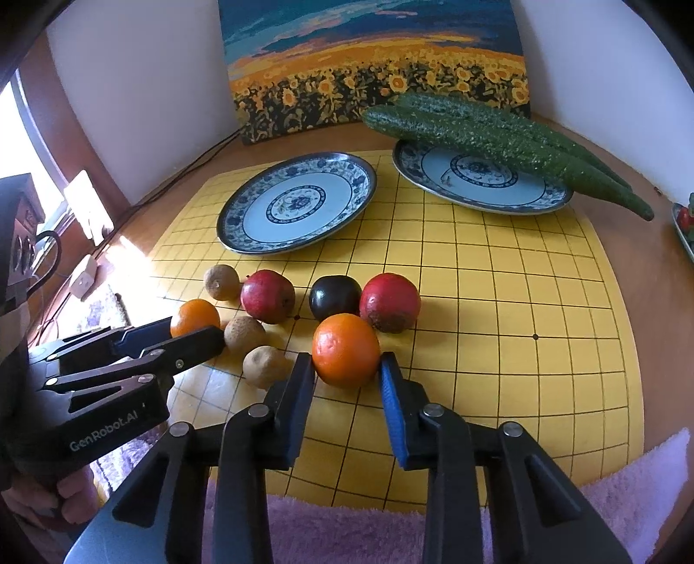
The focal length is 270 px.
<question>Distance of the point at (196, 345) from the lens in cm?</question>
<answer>Looking through the camera, the point at (196, 345) is about 12.3 cm away.</answer>
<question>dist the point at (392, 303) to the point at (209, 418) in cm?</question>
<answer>The straight-line distance between the point at (392, 303) and the point at (209, 418) is 12.4 cm.</answer>
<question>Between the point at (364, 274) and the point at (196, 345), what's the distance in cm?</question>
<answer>A straight line from the point at (364, 274) to the point at (196, 345) would be 10.9 cm long.</answer>
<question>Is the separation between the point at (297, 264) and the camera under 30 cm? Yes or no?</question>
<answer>yes</answer>
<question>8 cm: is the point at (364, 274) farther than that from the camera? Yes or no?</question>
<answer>yes</answer>
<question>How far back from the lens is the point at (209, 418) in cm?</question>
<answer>The point at (209, 418) sits 13.0 cm from the camera.</answer>
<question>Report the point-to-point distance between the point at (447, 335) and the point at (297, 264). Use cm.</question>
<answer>The point at (447, 335) and the point at (297, 264) are 11.2 cm apart.</answer>
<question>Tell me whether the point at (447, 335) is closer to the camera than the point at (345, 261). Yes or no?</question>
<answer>yes</answer>
